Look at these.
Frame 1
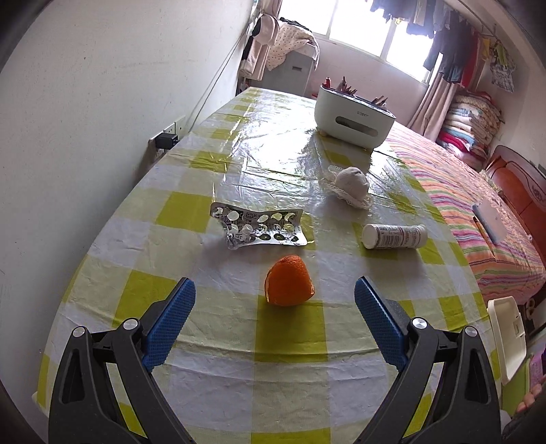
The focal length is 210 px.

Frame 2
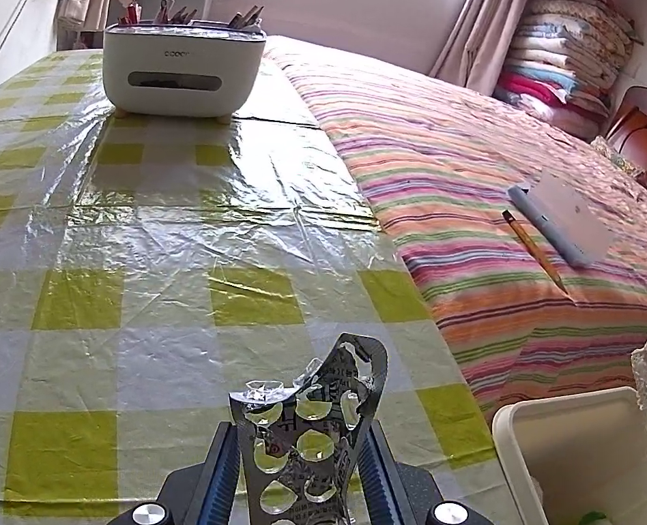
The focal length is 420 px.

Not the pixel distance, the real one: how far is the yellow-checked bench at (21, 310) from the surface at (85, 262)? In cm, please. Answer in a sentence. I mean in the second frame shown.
The yellow-checked bench at (21, 310) and the surface at (85, 262) are 5.9 centimetres apart.
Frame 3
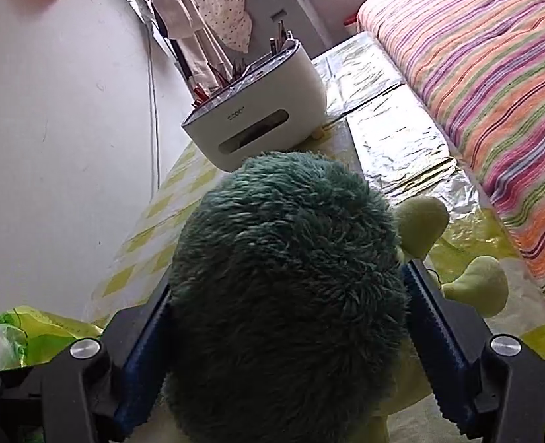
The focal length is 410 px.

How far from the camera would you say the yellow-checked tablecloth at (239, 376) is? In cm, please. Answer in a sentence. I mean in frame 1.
The z-distance from the camera to the yellow-checked tablecloth at (239, 376) is 11.6 centimetres.
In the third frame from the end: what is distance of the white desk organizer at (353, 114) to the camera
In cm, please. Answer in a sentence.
The range from the camera to the white desk organizer at (353, 114) is 41.6 centimetres.
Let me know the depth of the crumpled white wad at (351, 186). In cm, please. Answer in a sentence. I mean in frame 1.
The depth of the crumpled white wad at (351, 186) is 26.8 centimetres.
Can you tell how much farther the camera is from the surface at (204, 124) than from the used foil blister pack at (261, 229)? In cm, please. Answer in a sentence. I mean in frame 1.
The distance from the camera to the surface at (204, 124) minus the distance to the used foil blister pack at (261, 229) comes out to 18.4 centimetres.
